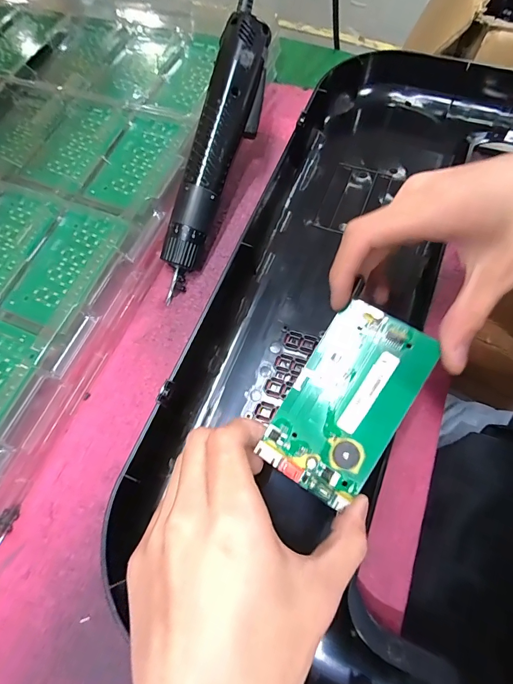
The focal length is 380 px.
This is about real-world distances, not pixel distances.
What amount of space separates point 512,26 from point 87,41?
437mm

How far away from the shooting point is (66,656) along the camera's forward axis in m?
0.22

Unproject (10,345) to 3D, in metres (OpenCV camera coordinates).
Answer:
(-0.179, 0.003, 0.273)

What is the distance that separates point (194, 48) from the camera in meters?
0.39

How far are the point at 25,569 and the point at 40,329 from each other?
0.16 metres

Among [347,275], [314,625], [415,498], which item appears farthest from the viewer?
[415,498]

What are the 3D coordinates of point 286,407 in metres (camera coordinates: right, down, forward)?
(0.018, 0.039, 0.221)

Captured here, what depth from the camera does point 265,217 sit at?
0.33m

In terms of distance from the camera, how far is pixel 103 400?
0.28m

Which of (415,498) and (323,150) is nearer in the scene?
(415,498)

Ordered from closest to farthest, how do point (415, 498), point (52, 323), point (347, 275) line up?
point (347, 275) → point (415, 498) → point (52, 323)

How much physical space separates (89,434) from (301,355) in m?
0.16

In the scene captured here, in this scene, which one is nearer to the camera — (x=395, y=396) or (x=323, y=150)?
(x=395, y=396)

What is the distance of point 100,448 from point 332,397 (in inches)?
6.55

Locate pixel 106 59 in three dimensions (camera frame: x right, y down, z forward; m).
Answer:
(-0.159, -0.300, 0.396)

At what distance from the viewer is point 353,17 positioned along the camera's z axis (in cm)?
170.8

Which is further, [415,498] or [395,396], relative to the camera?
[415,498]

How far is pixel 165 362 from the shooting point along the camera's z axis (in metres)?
0.29

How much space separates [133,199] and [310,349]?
19.7 cm

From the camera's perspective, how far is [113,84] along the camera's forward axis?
380 mm

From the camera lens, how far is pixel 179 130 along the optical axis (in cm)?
34.3

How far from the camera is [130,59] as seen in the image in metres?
0.39

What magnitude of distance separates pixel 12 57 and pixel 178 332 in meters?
0.36
